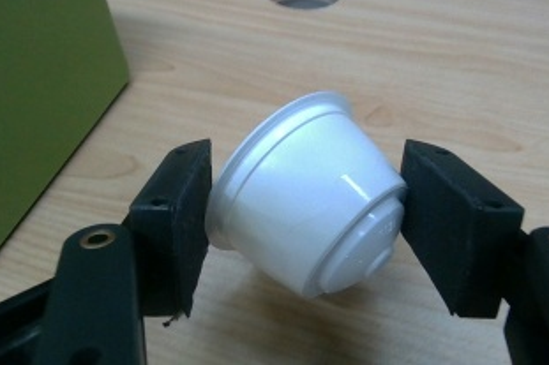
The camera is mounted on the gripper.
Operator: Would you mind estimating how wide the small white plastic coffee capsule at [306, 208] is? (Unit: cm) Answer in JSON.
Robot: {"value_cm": 3.8}
